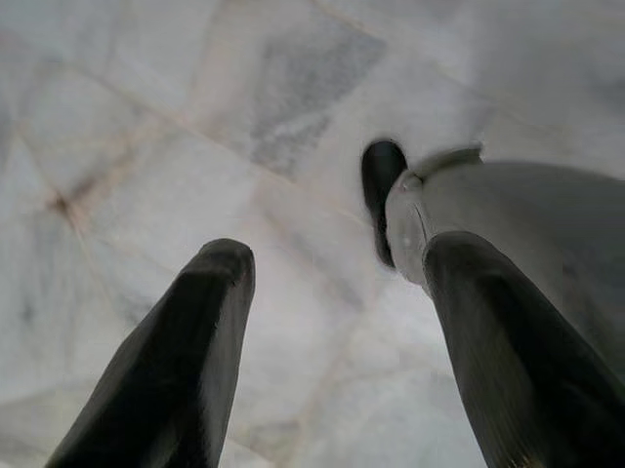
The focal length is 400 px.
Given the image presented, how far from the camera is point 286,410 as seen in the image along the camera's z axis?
67.8 centimetres

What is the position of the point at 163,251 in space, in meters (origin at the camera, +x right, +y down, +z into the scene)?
(-0.257, 0.027, 0.655)

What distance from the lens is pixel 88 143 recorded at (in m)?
0.64

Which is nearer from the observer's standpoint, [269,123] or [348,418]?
[269,123]

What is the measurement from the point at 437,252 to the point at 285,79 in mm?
555

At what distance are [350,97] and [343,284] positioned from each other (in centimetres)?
28.9

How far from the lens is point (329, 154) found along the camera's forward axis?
606 mm

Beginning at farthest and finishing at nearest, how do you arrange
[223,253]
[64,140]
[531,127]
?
1. [64,140]
2. [531,127]
3. [223,253]

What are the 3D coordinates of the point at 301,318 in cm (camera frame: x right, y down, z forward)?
(-2.9, 13.7, 65.2)

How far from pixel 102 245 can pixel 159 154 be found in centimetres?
18.7

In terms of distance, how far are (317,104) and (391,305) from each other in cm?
33.3

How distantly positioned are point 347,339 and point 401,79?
0.41 metres

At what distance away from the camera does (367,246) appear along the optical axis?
624mm

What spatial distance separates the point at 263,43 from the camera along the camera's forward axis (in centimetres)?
58.7

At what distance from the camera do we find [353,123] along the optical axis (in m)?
0.59

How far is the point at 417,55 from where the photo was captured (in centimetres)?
57.1

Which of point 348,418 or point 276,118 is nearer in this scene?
point 276,118

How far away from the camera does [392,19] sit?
56.6cm

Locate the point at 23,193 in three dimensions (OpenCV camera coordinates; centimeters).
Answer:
(-49.8, -7.0, 66.3)

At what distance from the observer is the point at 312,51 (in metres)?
0.58

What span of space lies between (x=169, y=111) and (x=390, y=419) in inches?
24.28

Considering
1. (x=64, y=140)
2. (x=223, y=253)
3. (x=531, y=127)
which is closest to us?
(x=223, y=253)

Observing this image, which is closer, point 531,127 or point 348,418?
point 531,127
